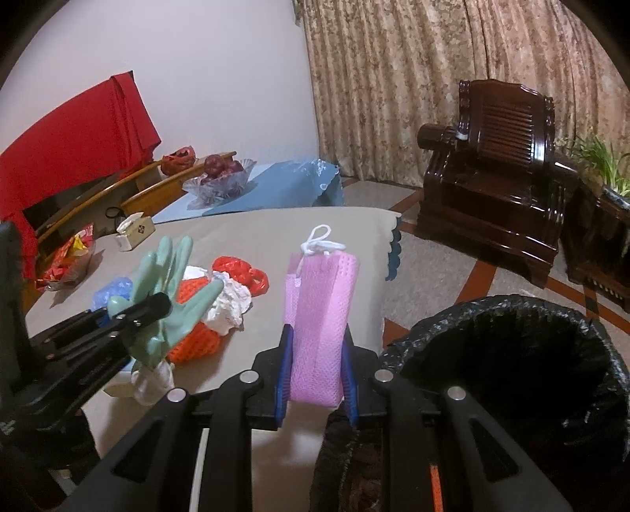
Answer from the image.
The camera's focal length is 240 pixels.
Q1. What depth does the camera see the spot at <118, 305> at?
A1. 5.2in.

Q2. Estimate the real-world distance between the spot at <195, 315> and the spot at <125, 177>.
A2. 53.3in.

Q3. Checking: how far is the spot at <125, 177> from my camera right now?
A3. 38.1in.

